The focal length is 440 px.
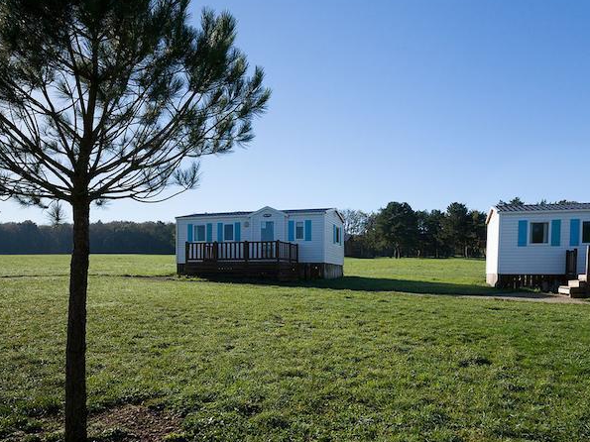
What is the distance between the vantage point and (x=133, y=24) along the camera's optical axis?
12.1 feet

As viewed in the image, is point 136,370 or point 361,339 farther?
point 361,339

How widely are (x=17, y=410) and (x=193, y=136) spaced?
3527mm

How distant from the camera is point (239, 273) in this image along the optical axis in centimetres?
2079

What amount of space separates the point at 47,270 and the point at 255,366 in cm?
2379

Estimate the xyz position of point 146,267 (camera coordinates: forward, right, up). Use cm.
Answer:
(2959, -976, -305)

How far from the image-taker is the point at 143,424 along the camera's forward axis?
14.8 ft

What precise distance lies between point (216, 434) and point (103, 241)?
71.5 meters

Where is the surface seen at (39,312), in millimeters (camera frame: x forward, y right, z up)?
(10404, -5856, -2110)

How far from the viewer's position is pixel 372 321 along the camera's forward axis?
941cm

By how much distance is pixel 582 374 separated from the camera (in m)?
5.81

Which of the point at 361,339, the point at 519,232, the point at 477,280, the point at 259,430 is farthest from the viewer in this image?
the point at 477,280

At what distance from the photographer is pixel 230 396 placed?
16.8 ft

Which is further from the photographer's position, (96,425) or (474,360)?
(474,360)

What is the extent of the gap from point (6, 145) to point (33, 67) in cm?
73

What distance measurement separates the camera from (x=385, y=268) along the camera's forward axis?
33076 mm

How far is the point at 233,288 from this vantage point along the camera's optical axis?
15640 mm

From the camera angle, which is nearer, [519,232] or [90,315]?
[90,315]

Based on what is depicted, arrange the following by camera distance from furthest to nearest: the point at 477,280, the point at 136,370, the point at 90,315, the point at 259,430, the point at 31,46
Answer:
the point at 477,280
the point at 90,315
the point at 136,370
the point at 259,430
the point at 31,46

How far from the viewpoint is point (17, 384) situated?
5729mm

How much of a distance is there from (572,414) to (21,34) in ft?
20.5

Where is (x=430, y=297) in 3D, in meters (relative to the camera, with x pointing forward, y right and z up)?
(13.52, 4.25, -2.39)

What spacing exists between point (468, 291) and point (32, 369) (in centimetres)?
1455
